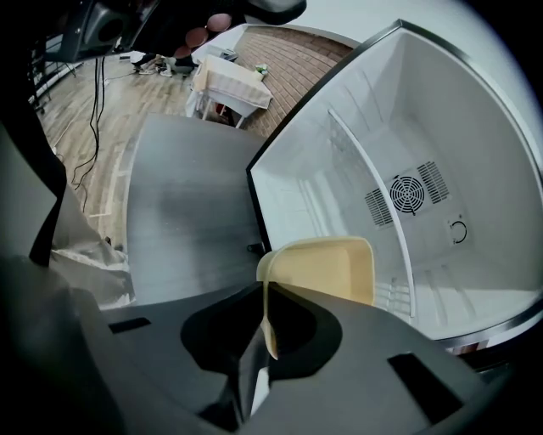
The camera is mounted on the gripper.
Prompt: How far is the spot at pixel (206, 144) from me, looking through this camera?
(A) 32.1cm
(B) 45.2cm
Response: A

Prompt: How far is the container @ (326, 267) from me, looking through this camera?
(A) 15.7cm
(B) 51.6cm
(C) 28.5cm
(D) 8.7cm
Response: A

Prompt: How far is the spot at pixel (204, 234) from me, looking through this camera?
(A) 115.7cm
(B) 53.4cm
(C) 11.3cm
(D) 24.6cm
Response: D

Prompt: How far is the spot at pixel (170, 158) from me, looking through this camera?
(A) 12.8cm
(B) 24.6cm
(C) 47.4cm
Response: B

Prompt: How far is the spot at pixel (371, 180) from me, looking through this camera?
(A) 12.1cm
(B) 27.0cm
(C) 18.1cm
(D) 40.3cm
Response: B

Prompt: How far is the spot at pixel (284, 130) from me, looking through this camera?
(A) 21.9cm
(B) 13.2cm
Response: A

